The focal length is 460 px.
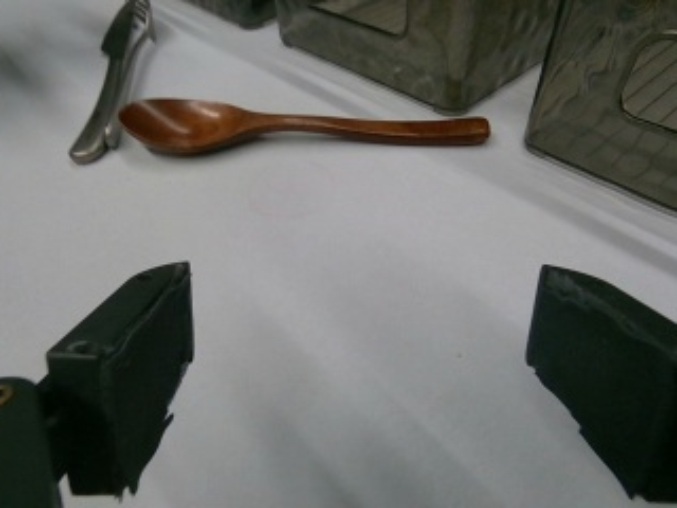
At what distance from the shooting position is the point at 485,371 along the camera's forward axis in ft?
0.468

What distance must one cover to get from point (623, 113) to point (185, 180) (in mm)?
184

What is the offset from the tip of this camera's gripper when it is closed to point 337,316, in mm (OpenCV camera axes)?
(-3, 13, 46)

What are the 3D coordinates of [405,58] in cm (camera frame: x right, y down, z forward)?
(3.4, -10.0, 23.6)

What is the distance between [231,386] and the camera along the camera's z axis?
0.470 ft

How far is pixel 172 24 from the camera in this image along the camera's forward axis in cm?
34.7

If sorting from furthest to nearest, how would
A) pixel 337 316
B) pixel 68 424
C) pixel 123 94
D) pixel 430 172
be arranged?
pixel 123 94, pixel 430 172, pixel 337 316, pixel 68 424

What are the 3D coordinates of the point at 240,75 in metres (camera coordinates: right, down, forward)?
(-0.061, -0.111, 0.282)

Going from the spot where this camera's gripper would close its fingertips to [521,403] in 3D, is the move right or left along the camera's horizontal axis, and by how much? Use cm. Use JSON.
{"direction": "right", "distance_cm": 5.0}

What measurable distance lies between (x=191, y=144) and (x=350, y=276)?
0.356 feet

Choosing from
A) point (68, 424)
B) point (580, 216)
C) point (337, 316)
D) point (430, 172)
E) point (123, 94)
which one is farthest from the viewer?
point (123, 94)

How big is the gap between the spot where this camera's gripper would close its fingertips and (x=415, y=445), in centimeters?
5.1

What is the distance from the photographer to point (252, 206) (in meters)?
0.200

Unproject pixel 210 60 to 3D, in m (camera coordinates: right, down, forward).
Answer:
(-0.085, -0.128, 0.299)

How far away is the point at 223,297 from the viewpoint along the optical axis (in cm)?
16.7

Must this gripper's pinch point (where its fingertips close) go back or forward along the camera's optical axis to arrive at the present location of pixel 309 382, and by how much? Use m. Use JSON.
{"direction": "forward", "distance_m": 0.031}

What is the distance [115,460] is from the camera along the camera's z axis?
0.197 feet

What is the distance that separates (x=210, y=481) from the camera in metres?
0.125

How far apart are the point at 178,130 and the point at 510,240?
161 millimetres

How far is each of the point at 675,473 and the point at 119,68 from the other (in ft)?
1.059

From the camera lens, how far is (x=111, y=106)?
254mm

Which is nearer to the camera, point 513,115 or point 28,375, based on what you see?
point 28,375

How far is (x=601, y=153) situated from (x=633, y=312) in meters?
0.138

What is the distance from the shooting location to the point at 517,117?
0.759ft

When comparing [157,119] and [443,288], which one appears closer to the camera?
[443,288]

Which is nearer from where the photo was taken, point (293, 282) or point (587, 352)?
point (587, 352)

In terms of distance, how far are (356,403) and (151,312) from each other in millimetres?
84
